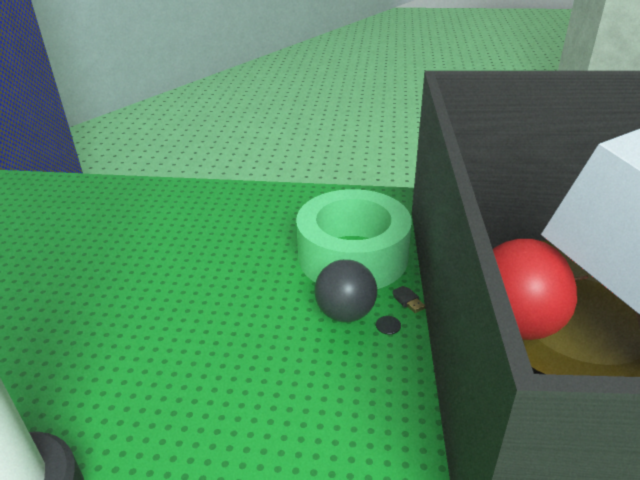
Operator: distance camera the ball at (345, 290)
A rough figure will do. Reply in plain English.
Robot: The ball at (345, 290) sits about 47 cm away.
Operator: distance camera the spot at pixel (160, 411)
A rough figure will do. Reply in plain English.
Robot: The spot at pixel (160, 411) sits about 43 cm away.
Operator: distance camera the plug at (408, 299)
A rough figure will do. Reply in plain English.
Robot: The plug at (408, 299) sits about 52 cm away.
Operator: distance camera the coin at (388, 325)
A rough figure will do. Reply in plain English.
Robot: The coin at (388, 325) sits about 50 cm away.
